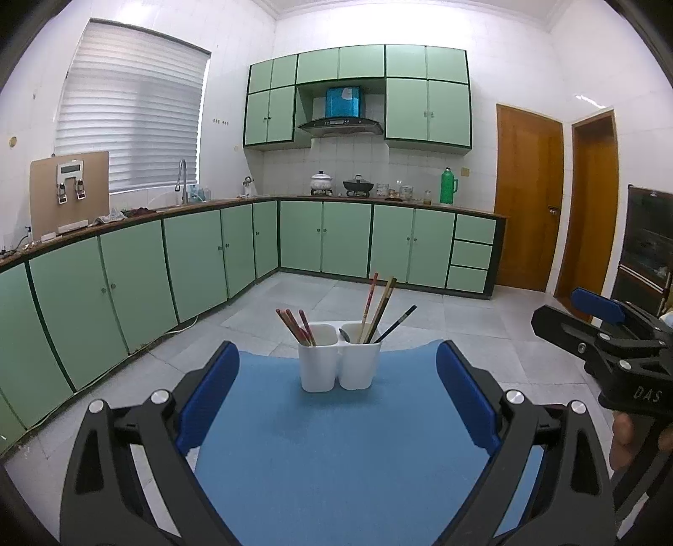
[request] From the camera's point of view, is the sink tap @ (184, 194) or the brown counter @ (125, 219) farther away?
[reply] The sink tap, by depth.
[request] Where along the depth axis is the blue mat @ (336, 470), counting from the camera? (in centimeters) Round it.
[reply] Close to 29 centimeters.
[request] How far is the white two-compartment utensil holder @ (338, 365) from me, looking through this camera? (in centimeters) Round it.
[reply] Maybe 44 centimeters.
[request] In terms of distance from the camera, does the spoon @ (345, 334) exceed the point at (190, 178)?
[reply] No.
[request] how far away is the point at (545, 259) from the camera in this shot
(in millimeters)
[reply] 2222 millimeters.
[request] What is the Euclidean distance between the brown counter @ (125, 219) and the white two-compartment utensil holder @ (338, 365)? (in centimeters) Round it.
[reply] The distance is about 127 centimeters.
